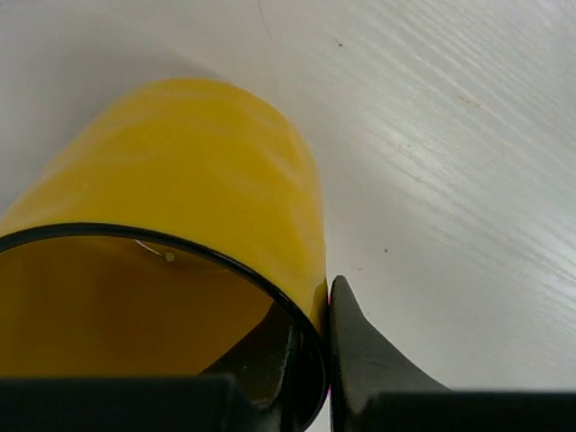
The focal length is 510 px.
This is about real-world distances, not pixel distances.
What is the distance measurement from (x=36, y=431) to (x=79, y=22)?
0.170 meters

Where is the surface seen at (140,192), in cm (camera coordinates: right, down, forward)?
(-3.1, -0.5, 10.9)

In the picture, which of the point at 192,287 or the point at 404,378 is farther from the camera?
the point at 192,287

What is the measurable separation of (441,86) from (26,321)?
0.156 metres

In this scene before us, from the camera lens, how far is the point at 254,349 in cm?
9.3

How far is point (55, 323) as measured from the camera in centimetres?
14.6

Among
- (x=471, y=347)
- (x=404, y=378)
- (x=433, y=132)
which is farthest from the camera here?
(x=471, y=347)

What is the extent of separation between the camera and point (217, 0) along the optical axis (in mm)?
172

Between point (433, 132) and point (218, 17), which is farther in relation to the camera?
point (433, 132)

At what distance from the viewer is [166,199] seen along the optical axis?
0.107 metres

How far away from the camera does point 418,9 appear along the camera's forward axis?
0.572ft

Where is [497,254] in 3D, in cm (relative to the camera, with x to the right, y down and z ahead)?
(9.5, 1.8, 22.5)

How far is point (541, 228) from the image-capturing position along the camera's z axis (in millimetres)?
219

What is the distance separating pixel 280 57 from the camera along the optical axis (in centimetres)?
18.2

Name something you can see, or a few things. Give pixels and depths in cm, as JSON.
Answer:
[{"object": "mug", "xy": [184, 210], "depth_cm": 10.6}]

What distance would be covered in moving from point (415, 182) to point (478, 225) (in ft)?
0.121

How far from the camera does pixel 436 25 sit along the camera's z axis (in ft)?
0.581

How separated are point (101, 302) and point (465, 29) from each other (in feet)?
0.506
